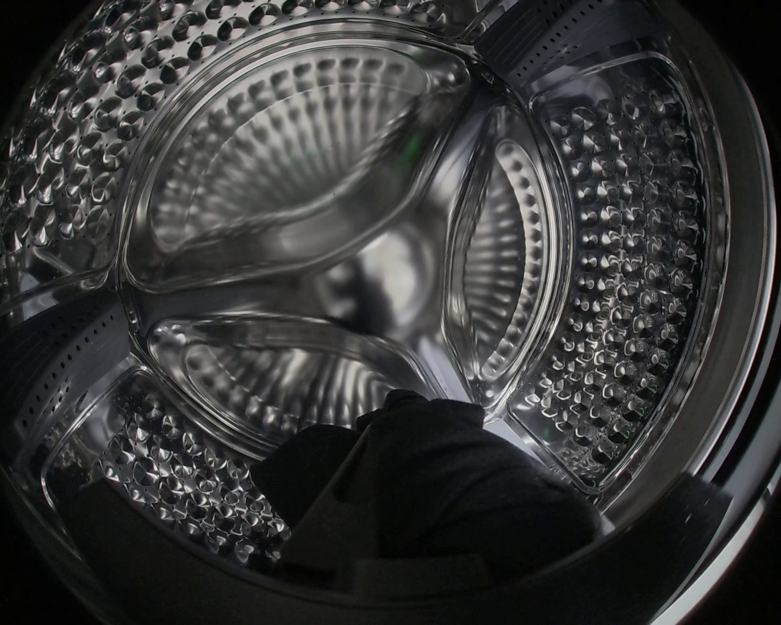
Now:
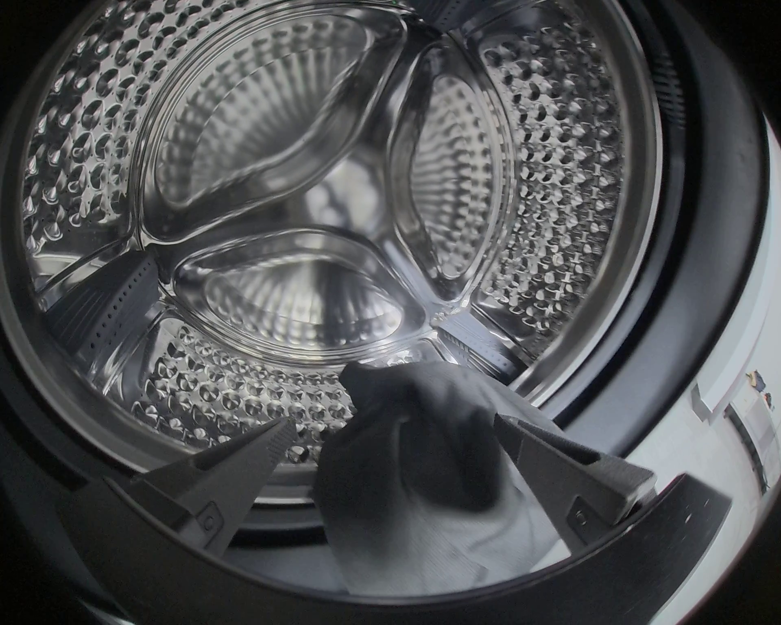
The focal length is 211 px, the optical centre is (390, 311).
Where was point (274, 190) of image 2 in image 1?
[292, 254]
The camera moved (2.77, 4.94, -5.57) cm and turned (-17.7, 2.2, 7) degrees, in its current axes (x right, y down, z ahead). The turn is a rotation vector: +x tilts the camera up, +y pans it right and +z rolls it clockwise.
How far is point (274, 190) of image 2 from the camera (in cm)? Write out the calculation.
In image 1: (292, 254)
Lens distortion: too large to triangulate
Depth by eye ≈ 18.1 cm
